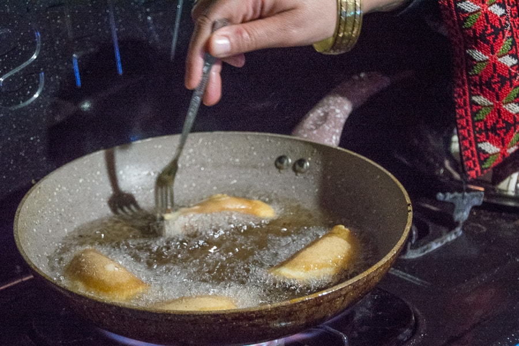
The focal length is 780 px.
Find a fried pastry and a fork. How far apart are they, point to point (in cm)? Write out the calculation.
Fried pastry: at (213, 207), depth ≈ 60.4 cm
Fork: at (186, 128), depth ≈ 59.7 cm
Difference in the image plane ≈ 6.4 cm
Depth difference = 60.4 - 59.7 = 0.7 cm
Straight-line distance = sqrt(difference in the image plane^2 + depth difference^2) = sqrt(6.4^2 + 0.7^2) = 6.4 cm
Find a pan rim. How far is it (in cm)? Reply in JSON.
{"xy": [241, 309], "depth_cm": 44.7}
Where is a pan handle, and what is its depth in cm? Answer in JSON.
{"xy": [341, 106], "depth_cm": 69.9}
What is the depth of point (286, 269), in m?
0.528
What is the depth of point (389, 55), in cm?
70.7
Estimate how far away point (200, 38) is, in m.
0.561
